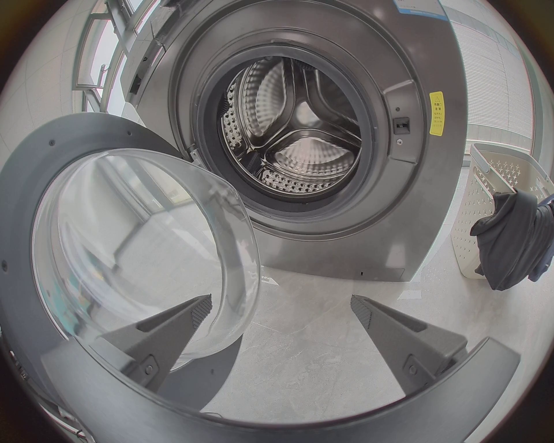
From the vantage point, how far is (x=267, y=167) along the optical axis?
0.567 m

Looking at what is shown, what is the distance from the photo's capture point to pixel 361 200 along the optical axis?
0.233m

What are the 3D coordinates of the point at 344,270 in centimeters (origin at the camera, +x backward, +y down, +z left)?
(-42.4, 15.1, -20.4)

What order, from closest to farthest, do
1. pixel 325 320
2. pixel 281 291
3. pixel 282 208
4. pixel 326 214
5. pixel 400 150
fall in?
1. pixel 400 150
2. pixel 326 214
3. pixel 282 208
4. pixel 325 320
5. pixel 281 291

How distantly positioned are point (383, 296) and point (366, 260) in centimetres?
17.3

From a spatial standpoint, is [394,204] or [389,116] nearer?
[389,116]

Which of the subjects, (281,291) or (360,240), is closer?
(360,240)

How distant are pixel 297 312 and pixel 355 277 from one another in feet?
0.742

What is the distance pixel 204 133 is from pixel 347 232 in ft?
1.145

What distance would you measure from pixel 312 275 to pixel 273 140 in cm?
52.1

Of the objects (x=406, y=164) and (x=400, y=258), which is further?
(x=400, y=258)

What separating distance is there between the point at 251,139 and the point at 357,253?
532mm

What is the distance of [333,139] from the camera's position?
1.384ft

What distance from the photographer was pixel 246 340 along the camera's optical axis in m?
0.448

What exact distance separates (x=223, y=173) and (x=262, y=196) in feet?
0.358

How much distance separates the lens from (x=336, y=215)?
274 mm

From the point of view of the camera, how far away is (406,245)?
0.261 m

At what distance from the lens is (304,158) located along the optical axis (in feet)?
1.641

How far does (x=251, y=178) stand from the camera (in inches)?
15.09

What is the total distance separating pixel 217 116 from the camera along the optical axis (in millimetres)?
243

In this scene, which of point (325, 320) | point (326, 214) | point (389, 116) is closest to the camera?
point (389, 116)

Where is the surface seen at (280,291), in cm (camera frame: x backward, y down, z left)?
(-54.9, 27.1, -1.3)

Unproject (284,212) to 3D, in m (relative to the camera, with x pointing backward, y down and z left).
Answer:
(-0.340, -0.020, -0.017)
